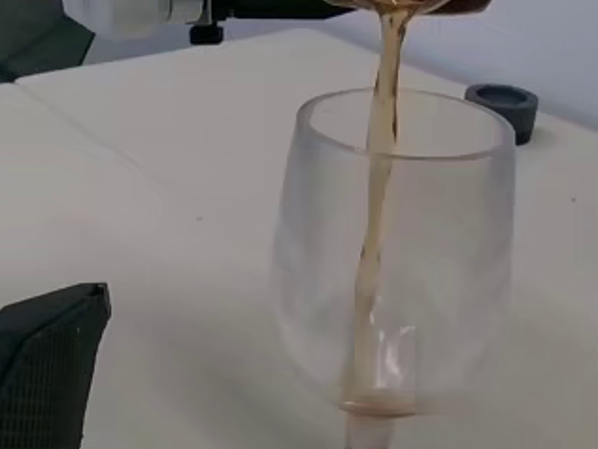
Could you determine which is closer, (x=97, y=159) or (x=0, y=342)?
(x=0, y=342)

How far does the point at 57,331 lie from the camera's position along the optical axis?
82 mm

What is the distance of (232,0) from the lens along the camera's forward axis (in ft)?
0.778

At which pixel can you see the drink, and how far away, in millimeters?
(370, 238), 190 millimeters

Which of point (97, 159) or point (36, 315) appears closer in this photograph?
point (36, 315)

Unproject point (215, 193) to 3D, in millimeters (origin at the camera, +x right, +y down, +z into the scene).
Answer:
(-59, -22, 530)

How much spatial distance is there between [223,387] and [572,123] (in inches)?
19.08

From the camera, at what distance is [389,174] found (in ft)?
0.592

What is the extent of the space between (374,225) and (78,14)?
11.2cm

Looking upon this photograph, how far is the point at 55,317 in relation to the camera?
3.27 inches

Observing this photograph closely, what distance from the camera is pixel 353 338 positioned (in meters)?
0.206

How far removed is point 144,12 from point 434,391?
13.9 centimetres

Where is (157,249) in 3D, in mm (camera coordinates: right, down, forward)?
(-87, 16, 458)

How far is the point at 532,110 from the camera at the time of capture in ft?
2.110

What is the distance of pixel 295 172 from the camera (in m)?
0.196

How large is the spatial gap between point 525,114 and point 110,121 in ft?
1.173

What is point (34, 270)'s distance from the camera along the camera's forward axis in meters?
0.427
